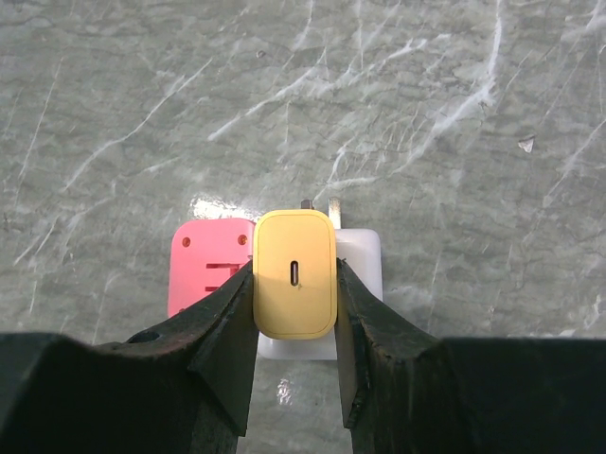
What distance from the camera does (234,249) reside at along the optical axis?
0.655 ft

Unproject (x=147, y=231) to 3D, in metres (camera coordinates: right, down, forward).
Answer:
(-0.096, 0.004, 0.219)

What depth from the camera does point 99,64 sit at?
0.23 meters

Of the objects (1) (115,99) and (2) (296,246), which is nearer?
(2) (296,246)

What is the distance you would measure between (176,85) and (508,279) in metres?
0.23

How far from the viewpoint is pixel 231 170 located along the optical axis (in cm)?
22.0

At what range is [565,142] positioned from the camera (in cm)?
20.9

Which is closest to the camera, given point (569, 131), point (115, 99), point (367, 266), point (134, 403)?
point (134, 403)

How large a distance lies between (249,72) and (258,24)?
33 millimetres

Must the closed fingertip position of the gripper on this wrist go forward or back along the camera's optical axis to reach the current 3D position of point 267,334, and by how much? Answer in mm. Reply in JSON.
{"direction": "back", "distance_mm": 21}

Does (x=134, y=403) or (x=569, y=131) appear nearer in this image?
(x=134, y=403)

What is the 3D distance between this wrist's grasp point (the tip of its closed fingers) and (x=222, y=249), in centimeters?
6.7

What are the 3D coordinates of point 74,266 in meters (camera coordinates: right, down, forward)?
(-0.140, 0.025, 0.220)

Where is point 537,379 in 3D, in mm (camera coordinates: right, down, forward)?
(19, 13, 31)

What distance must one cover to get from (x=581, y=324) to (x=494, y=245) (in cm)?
6.1

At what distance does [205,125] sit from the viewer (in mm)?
225

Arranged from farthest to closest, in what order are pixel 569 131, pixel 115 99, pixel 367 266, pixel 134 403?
1. pixel 115 99
2. pixel 569 131
3. pixel 367 266
4. pixel 134 403

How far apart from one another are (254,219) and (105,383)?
171mm

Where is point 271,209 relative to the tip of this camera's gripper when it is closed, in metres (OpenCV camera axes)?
(-0.017, -0.027, 0.067)

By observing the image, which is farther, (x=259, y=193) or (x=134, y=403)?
(x=259, y=193)

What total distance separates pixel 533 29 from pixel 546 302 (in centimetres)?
15.9

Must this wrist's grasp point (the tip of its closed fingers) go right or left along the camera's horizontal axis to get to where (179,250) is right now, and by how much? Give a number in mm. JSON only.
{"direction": "left", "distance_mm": 67}

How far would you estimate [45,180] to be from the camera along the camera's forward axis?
0.747 ft

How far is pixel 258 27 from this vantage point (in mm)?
231

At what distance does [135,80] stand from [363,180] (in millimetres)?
155

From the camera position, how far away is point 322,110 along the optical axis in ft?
0.73

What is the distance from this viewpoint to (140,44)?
0.23 m
